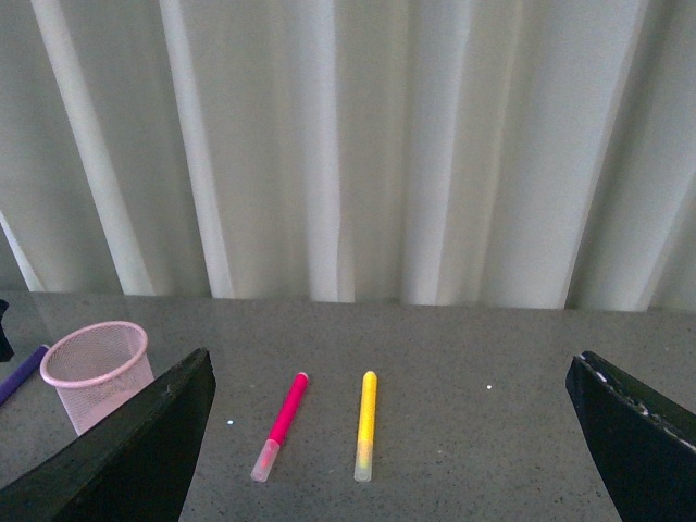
Question: Is the gripper to the left of the pink pen located at (x=259, y=473) in the image?
Answer: No

Question: How far in front of the tool tip does the pink pen located at (x=259, y=473) sit along the gripper's axis, ignoring sideways offset in metres? Round it.
Answer: 0.17 m

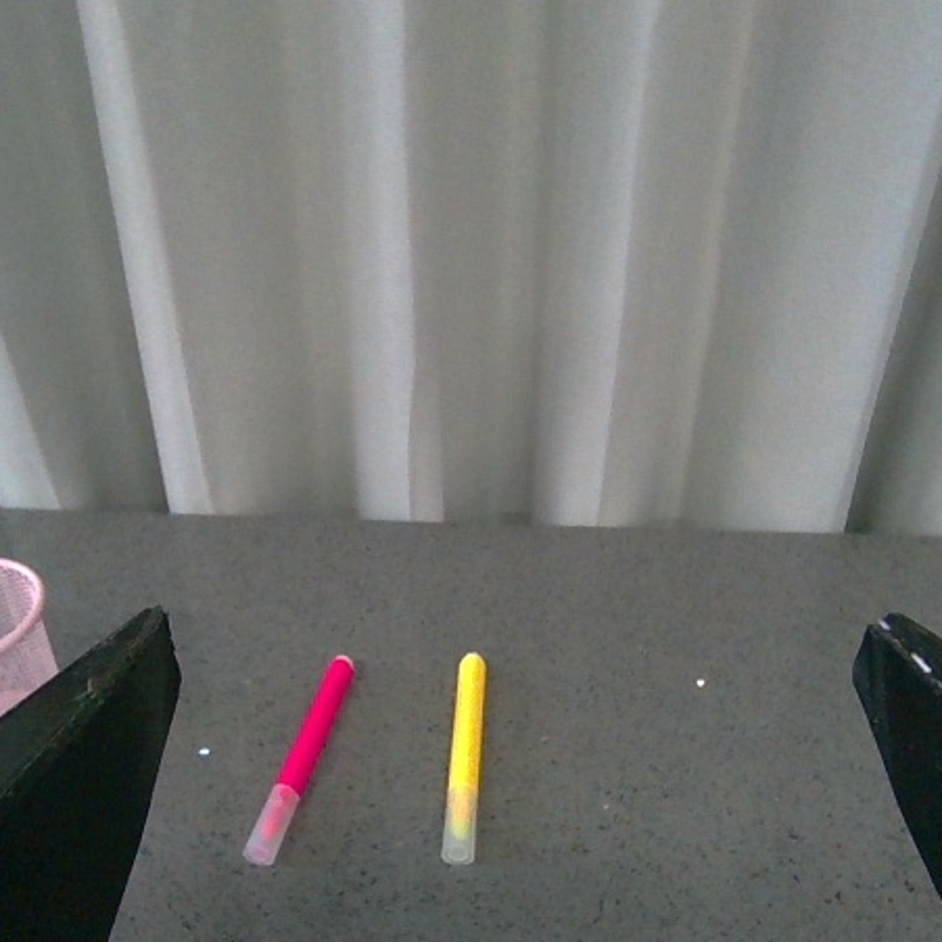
Question: Is the gripper to the left of the pink pen located at (x=270, y=832) in the image?
Answer: No

Question: How far in front of the tool tip does the pink pen located at (x=270, y=832) sit along the gripper's axis, ignoring sideways offset in metres? Round it.
Answer: 0.18 m

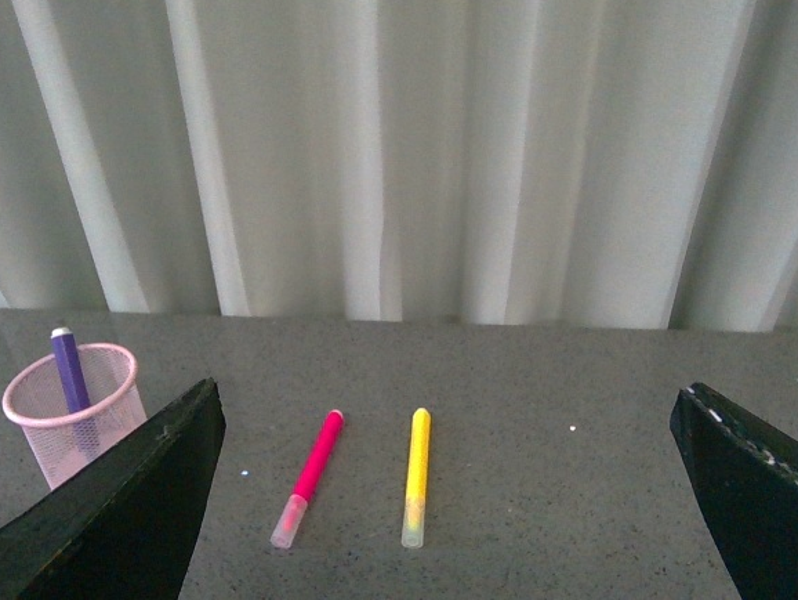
Question: Is the gripper to the left of the pink pen located at (x=280, y=538) in the image?
Answer: No

Question: How far in front of the tool tip does the pink pen located at (x=280, y=538) sit along the gripper's axis, ignoring sideways offset in metres? Round it.
Answer: 0.17 m

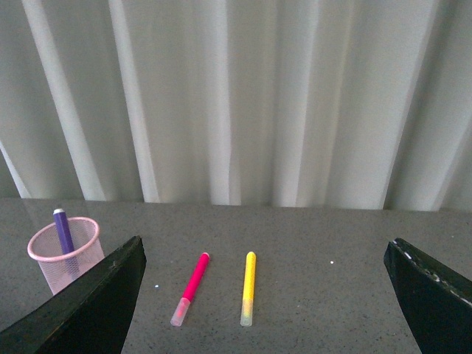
Question: Is the gripper to the left of the pink pen located at (x=179, y=315) in the image?
Answer: No

Question: How far in front of the tool tip does the pink pen located at (x=179, y=315) sit along the gripper's axis, ignoring sideways offset in metres? Round it.
Answer: 0.18 m

